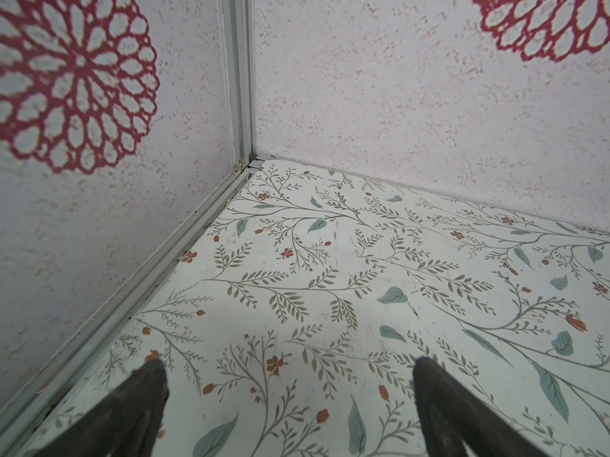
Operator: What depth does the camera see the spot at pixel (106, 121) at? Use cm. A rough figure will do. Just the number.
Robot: 23
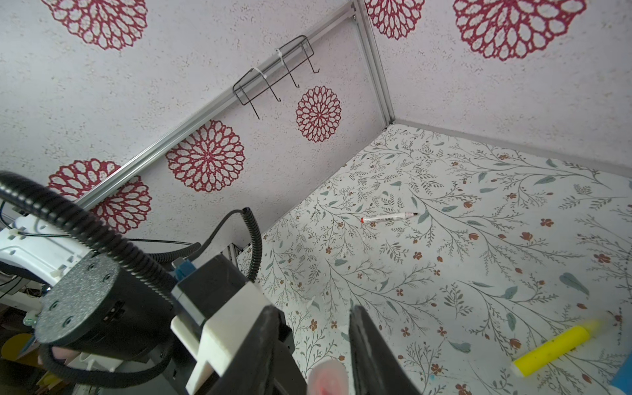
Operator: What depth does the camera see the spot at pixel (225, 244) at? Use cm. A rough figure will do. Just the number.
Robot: 78
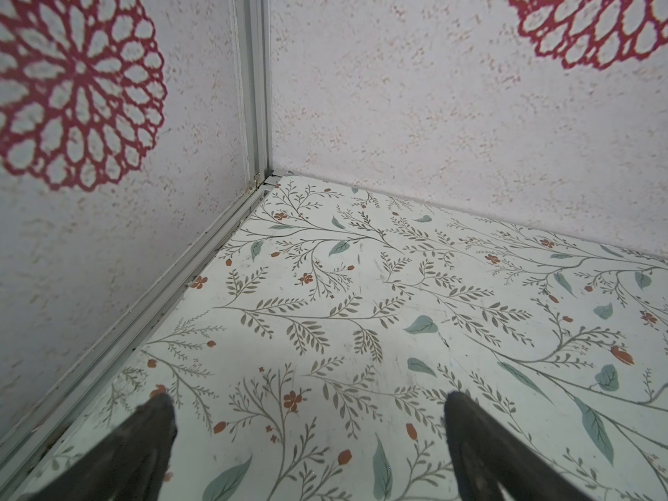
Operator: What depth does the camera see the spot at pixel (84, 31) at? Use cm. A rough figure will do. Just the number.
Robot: 19
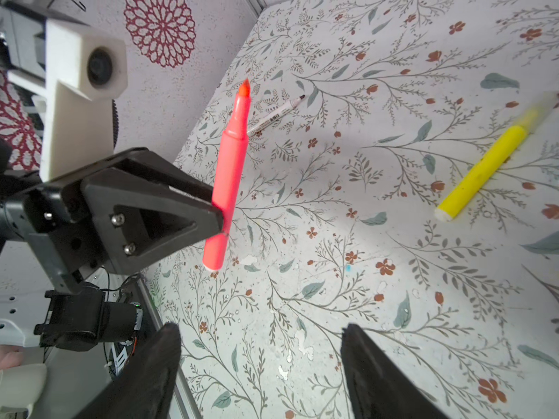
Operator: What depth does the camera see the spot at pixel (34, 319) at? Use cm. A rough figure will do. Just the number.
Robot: 30
